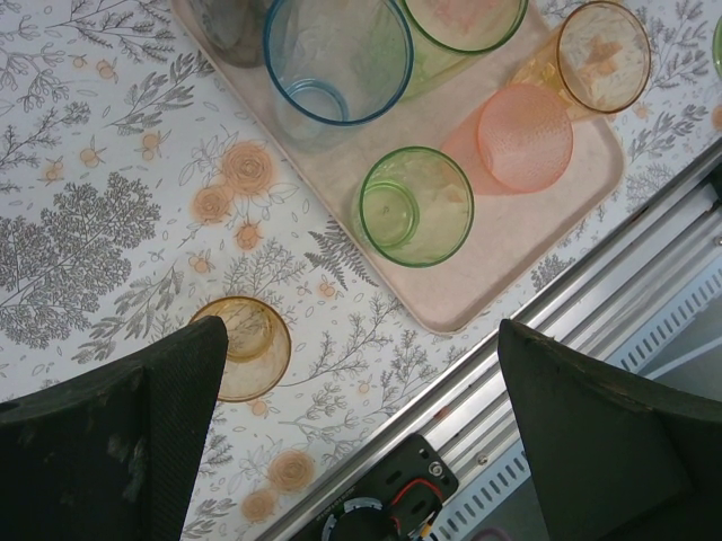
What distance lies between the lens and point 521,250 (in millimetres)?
423

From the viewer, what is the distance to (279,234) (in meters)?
0.377

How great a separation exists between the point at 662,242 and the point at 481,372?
0.800ft

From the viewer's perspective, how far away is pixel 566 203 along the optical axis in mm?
431

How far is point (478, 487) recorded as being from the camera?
0.432 meters

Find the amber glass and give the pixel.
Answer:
[249, 339]

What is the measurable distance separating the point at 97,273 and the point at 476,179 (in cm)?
30.4

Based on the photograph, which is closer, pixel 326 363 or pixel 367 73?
pixel 367 73

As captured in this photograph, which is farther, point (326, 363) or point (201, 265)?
point (326, 363)

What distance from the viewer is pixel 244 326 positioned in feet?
1.228

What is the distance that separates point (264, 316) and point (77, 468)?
0.306 meters

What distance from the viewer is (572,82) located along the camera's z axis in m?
0.350

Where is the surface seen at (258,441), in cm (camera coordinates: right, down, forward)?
(-8.5, 14.8, 38.4)

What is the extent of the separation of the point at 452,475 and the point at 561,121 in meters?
0.320

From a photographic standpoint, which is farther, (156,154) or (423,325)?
(423,325)

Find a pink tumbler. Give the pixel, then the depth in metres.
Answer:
[525,135], 0.309 metres

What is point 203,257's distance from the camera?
365 mm

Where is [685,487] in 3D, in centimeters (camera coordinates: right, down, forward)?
(4.7, 3.1, 6.2)

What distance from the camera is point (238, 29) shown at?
28.6 cm
